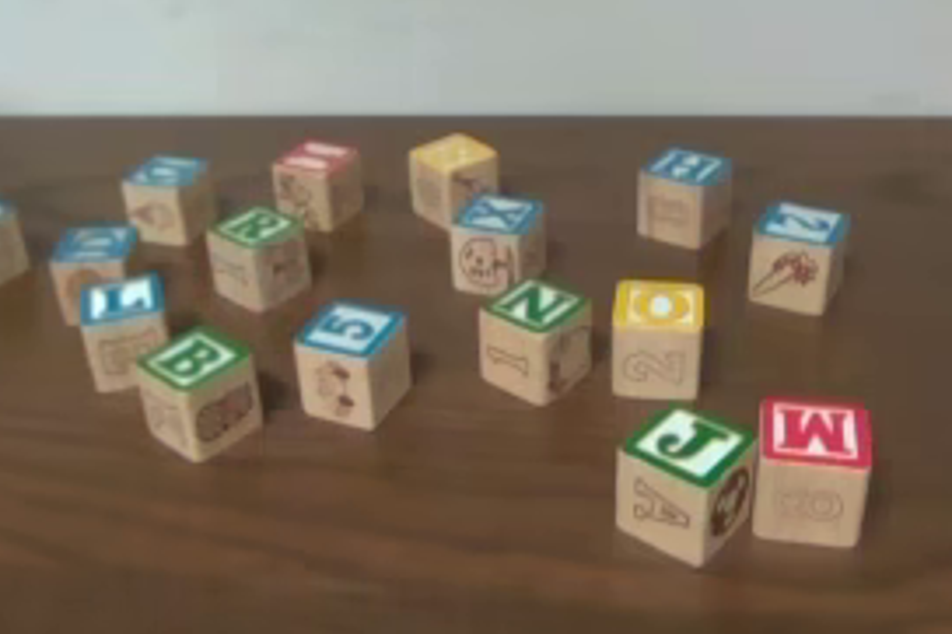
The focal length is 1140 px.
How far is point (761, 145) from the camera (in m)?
0.566
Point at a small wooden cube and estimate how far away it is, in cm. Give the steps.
Position in the image: (684, 457)
Opposite edges: (621, 449), (749, 513)
Apparent size = √((749 - 621)² + (513 - 449)²) = 143 px
Actual size ≈ 4.2 cm
Depth = focal length · actual size / apparent size = 1140 · 4.2 / 143 = 33.5 cm
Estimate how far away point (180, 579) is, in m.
0.341
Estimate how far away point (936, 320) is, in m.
0.426
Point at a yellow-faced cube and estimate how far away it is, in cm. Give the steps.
Position in the image: (663, 306)
Opposite edges: (614, 339), (701, 339)
Apparent size = 701 - 614 = 87 px
Actual size ≈ 2.9 cm
Depth = focal length · actual size / apparent size = 1140 · 2.9 / 87 = 38.0 cm
